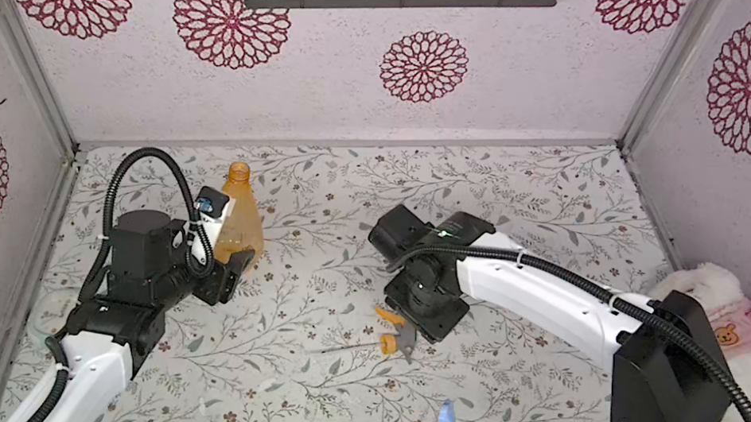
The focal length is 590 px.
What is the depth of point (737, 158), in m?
0.97
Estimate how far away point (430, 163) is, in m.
1.21
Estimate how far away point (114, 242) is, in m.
0.62
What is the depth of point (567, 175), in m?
1.19
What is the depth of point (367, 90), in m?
1.19
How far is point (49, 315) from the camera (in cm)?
95.7
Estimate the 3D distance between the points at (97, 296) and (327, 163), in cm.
64.6
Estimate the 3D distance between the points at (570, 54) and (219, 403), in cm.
88.9
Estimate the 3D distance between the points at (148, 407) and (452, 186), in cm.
68.1
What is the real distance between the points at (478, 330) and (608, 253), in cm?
30.1
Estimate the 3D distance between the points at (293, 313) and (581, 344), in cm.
54.1
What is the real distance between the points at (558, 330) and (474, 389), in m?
0.40
